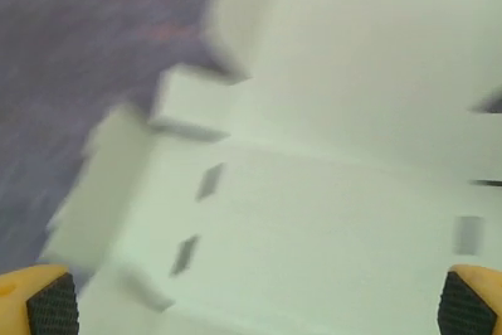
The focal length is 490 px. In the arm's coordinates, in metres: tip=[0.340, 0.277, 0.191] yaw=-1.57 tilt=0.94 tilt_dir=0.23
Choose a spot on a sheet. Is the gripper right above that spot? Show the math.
Sheet: pixel (376, 181)
Spot straight below the gripper: (363, 320)
Error right in the image ≈ 0.014 m
Error up in the image ≈ 0.071 m
Image right, in the arm's axes = (cos(yaw), sin(yaw)) = (cos(-1.57), sin(-1.57)) = (0.001, -1.000)
Image up, in the arm's axes = (-sin(yaw), cos(yaw)) = (1.000, 0.001)
Move = error right * image right + error up * image up = 0.014 * (0.001, -1.000) + 0.071 * (1.000, 0.001) = (0.071, -0.014) m
New position = tip + move = (0.340, 0.277) + (0.071, -0.014) = (0.411, 0.263) m
Length of the move = sqrt(0.071^2 + (-0.014)^2) = 0.072 m
Lined up (within 0.02 m)? 0.072 >= 0.02, so no
